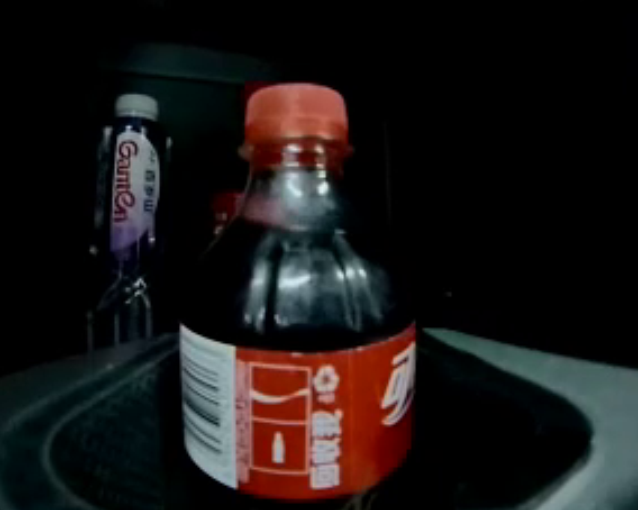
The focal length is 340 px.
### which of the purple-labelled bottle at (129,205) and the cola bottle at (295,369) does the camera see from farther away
Probably the purple-labelled bottle.

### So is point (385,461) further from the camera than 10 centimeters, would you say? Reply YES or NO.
NO

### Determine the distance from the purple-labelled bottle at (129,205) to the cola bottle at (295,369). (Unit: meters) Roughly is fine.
About 0.19 meters, straight-line.

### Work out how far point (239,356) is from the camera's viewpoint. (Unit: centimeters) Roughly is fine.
Roughly 7 centimeters.

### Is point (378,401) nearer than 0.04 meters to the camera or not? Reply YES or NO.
NO

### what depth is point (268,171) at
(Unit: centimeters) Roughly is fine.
Somewhere near 8 centimeters.

